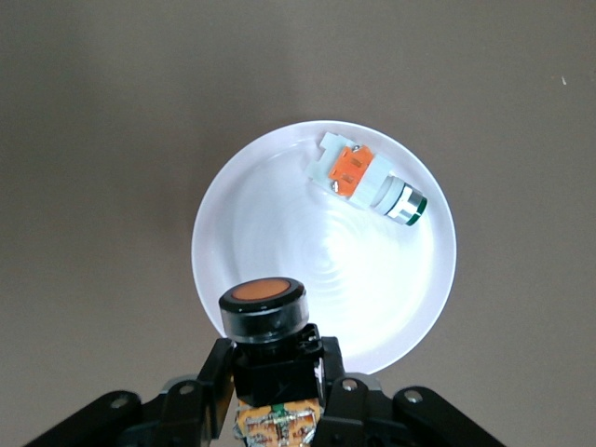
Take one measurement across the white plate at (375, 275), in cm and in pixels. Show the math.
Actual span ≈ 18.4 cm
Edge pixels: (201, 204), (452, 276)
Apparent span = √((452 - 201)² + (276 - 204)²) = 261 px
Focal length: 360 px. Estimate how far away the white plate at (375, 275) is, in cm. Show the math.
Distance = focal length · actual span / apparent span = 360 · 18.4 / 261 = 25.4 cm
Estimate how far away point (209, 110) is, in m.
0.258
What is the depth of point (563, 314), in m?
0.273
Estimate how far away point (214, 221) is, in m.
0.257
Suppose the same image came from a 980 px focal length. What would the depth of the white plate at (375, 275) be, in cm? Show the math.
Distance = focal length · actual span / apparent span = 980 · 18.4 / 261 = 69.1 cm
